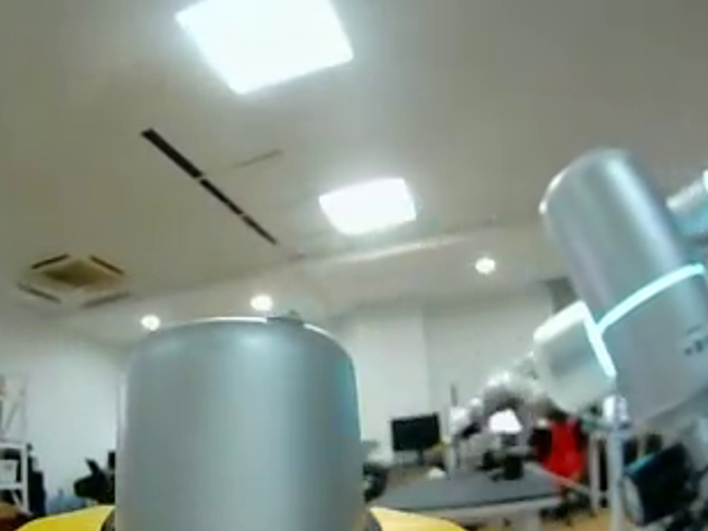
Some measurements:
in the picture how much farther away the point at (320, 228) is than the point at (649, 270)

Subtracting the depth of the point at (649, 270) from that of the point at (320, 228) gives 354 cm.

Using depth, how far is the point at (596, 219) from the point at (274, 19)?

The Euclidean distance from the point at (596, 219) to the point at (274, 19) measures 184 cm.

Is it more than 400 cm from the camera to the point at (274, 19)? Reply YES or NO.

NO

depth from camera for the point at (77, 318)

The scene depth at the point at (77, 318) is 477 cm.

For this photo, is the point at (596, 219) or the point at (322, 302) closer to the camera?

Comparing how far the point at (596, 219) and the point at (322, 302) are from the camera, the nearer is the point at (596, 219).

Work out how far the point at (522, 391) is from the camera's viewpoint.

Judging by eye, the point at (522, 391) is 162 cm from the camera.

